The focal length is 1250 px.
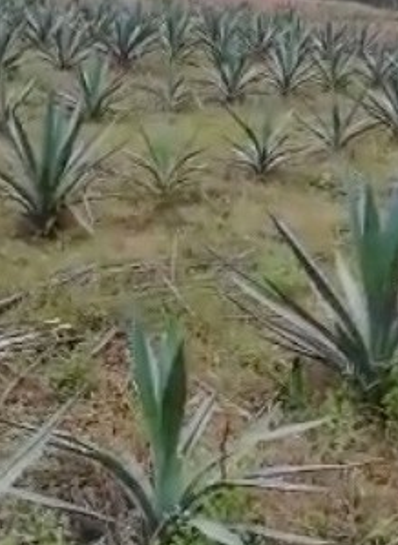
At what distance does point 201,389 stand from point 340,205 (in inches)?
101

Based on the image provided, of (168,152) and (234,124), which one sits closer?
(168,152)

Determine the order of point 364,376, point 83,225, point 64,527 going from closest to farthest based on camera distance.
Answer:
1. point 64,527
2. point 364,376
3. point 83,225

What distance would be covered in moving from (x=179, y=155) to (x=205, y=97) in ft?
10.8

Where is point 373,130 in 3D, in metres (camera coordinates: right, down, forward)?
(1.11, -0.91, 7.89)

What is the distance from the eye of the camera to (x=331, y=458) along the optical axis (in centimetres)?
291

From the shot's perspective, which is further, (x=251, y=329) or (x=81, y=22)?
(x=81, y=22)

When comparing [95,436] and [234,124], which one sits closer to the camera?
[95,436]

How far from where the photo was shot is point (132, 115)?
317 inches

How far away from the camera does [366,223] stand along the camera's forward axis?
3.28 metres

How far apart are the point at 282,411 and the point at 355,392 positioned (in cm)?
19

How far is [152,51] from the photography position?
11791mm

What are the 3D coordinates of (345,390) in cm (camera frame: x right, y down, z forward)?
(38, 30, 320)

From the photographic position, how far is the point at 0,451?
2852 mm

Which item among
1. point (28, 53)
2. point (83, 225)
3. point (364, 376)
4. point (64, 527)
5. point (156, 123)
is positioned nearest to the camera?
point (64, 527)

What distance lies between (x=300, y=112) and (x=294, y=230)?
380 centimetres

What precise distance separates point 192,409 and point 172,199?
2458mm

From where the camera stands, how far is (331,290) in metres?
3.21

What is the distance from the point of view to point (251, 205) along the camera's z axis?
550 centimetres

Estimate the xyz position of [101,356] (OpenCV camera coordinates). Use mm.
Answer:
(-272, 234, 3512)

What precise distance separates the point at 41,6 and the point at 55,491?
11.5 m

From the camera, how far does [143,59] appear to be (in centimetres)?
1148

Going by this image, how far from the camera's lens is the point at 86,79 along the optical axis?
7.70 meters
